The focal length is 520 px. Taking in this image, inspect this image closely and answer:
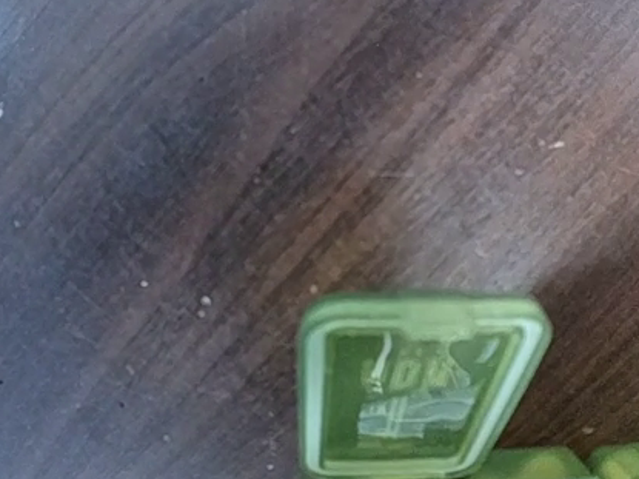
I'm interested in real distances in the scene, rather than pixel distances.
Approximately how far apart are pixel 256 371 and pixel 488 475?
0.169ft

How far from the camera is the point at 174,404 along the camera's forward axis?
109 mm

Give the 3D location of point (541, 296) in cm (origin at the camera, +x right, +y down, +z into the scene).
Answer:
(4.5, 1.1, 9.7)

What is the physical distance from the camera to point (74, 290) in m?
0.11

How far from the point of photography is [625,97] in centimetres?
9.1

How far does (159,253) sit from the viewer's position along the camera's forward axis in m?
0.11

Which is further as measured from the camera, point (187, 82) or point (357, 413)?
point (187, 82)

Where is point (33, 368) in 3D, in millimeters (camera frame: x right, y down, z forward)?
(-72, 32, 114)

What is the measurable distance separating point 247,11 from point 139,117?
0.105 ft

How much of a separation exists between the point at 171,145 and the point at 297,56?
0.105ft

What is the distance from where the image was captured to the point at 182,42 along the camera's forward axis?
0.335ft

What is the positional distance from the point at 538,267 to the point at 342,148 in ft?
0.15

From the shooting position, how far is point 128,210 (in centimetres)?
10.7

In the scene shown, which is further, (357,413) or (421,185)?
(421,185)

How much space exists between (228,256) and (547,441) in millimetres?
79

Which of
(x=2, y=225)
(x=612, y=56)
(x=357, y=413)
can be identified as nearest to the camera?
(x=357, y=413)

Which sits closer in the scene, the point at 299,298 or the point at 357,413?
the point at 357,413

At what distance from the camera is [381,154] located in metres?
0.10

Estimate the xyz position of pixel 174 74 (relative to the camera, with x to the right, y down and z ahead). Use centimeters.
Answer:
(-3.0, -3.5, 10.3)

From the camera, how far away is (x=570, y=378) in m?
0.10

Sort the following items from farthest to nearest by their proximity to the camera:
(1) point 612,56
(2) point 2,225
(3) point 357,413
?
(2) point 2,225, (1) point 612,56, (3) point 357,413

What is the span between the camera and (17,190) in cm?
11.0
